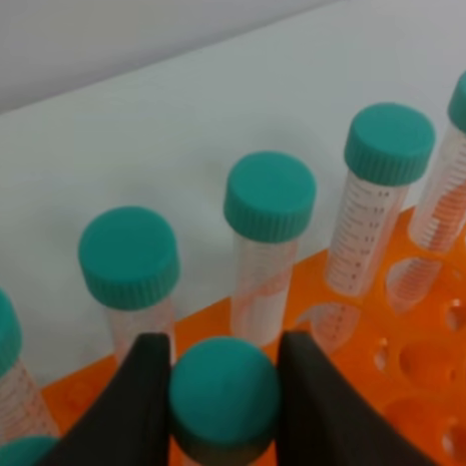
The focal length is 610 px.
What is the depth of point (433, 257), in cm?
20.5
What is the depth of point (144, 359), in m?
0.107
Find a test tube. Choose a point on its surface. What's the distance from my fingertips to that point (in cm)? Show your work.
Where the fingertips would meet: at (224, 377), depth ≈ 12.4 cm
Test tube: at (224, 396), depth ≈ 10.6 cm
Forward = object depth − fingertip depth = 10.6 − 12.4 = -1.8 cm
Right of the fingertips ≈ 0.0 cm
Down from the fingertips ≈ -0.1 cm
Total distance = √(forward² + right² + down²) = √((-1.8)² + 0.0² + (-0.1)²) = 1.8 cm
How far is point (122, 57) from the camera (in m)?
0.352
